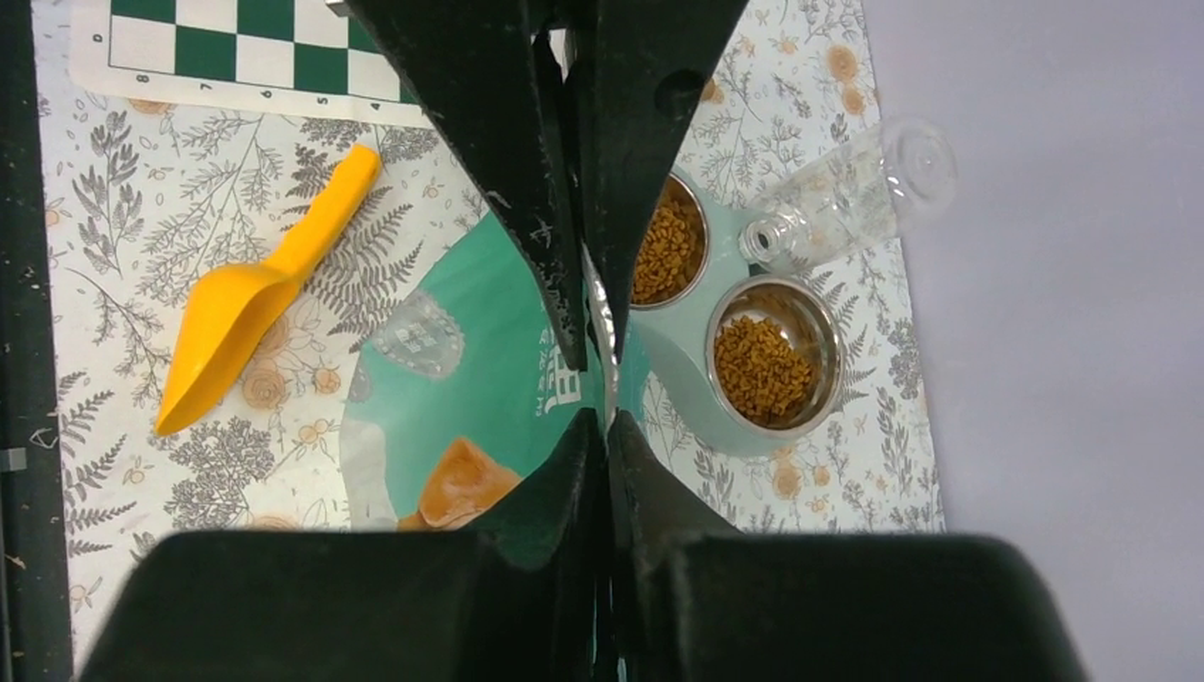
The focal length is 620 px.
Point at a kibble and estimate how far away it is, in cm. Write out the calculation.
Position in the image: (670, 249)
Edge pixels: (653, 303), (688, 207)
Size in pixels = √((688 − 653)² + (303 − 207)²) = 102 px
Physical size ≈ 8.7 cm
Depth = focal length × physical size ÷ size in pixels = 620 × 8.7 ÷ 102 = 52.9 cm
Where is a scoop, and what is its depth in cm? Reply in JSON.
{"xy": [244, 294], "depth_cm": 37.0}
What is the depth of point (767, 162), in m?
0.58
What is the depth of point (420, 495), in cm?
23.3
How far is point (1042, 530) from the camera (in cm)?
52.4
